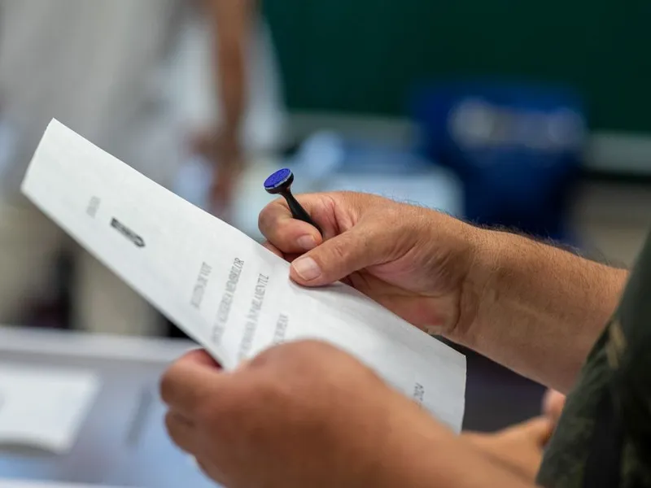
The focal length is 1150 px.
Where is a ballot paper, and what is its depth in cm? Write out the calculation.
Pixel: (225, 276)
Opposite edges: (29, 169), (462, 400)
Apparent size = √((462 - 29)² + (400 - 169)²) = 491 px
Actual size ≈ 26.5 cm
Depth = focal length × actual size / apparent size = 1150 × 26.5 / 491 = 62.1 cm
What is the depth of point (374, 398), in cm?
54.6
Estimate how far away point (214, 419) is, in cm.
55.6
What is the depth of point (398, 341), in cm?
64.0
